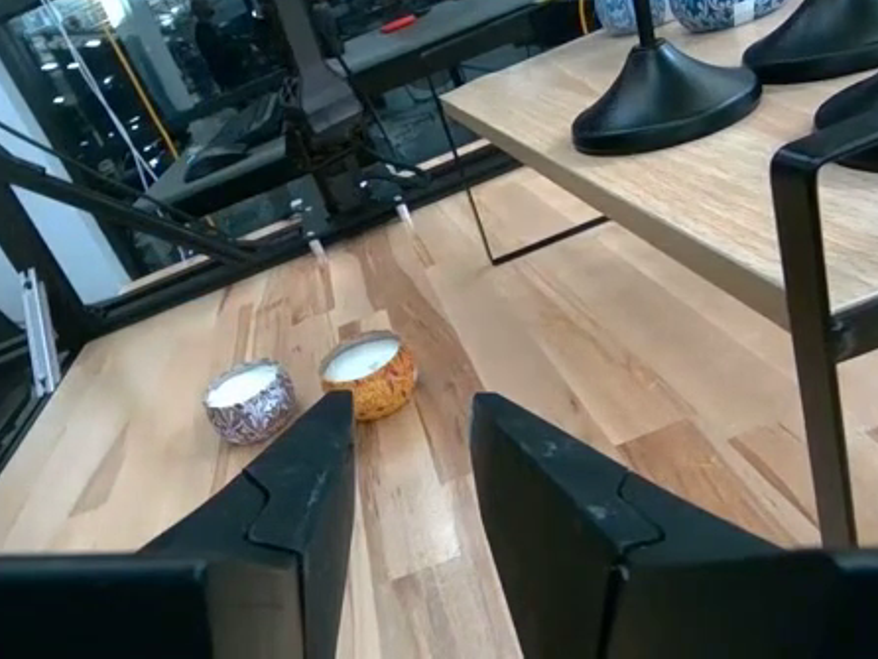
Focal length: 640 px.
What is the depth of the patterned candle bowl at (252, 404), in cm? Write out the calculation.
Real size: about 6.0 cm
Opposite edges: (211, 422), (290, 383)
Apparent size = sqrt((290 - 211)^2 + (422 - 383)^2) = 88 px
Distance from the camera = focal length * real size / apparent size = 640 * 6.0 / 88 = 43.6 cm
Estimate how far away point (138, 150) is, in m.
3.713
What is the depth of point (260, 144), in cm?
117.0
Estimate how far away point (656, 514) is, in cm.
6.4
